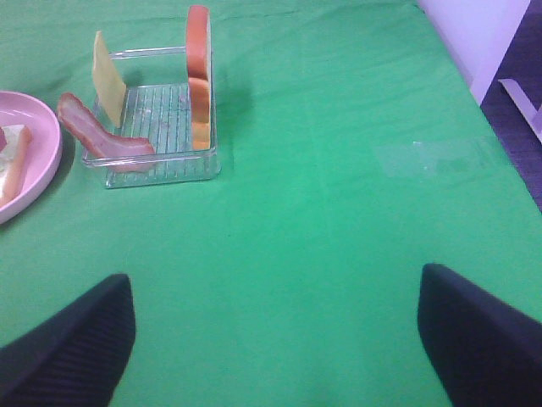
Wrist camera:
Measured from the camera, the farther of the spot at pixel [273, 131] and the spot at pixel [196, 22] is the spot at pixel [273, 131].
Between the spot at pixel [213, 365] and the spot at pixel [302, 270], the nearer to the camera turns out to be the spot at pixel [213, 365].
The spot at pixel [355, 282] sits 38 centimeters from the camera.
